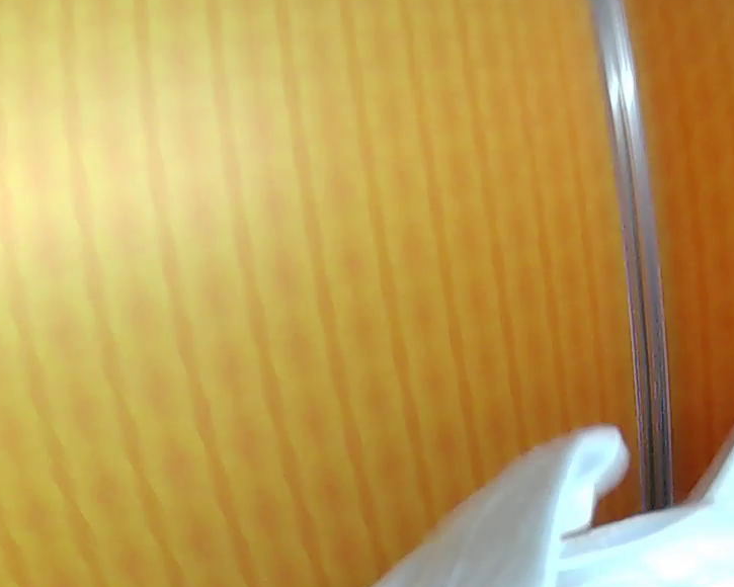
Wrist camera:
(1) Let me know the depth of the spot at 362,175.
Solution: ~0.671 meters
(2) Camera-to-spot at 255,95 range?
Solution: ~0.609 meters
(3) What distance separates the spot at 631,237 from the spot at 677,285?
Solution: ~0.091 meters
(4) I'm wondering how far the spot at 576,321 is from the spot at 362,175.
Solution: ~0.349 meters
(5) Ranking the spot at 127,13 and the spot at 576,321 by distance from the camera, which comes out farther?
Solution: The spot at 576,321
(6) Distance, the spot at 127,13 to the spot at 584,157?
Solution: ~0.577 meters
